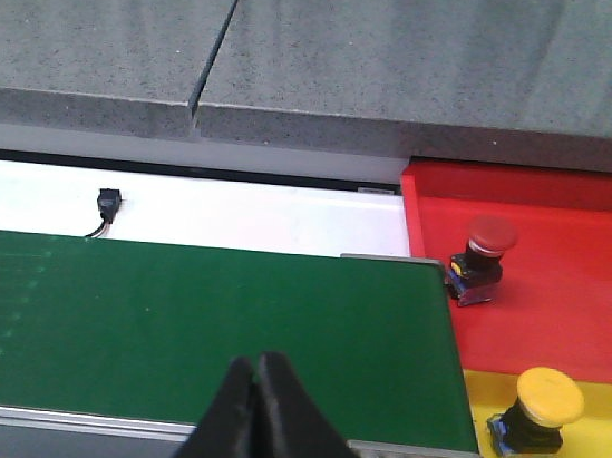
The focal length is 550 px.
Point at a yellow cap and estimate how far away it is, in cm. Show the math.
Position in the image: (551, 398)
Edge pixels: (538, 366), (562, 424)
Size in pixels = sqrt((562 - 538)^2 + (424 - 366)^2) = 63 px
True size: about 3.6 cm
Depth = focal length * true size / size in pixels = 550 * 3.6 / 63 = 31.4 cm
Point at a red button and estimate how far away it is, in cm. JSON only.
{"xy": [492, 233], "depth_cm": 43.3}
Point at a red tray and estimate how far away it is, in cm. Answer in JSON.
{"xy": [549, 318], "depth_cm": 47.1}
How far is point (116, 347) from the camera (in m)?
0.360
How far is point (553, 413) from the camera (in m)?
0.327
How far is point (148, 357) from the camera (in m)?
0.355
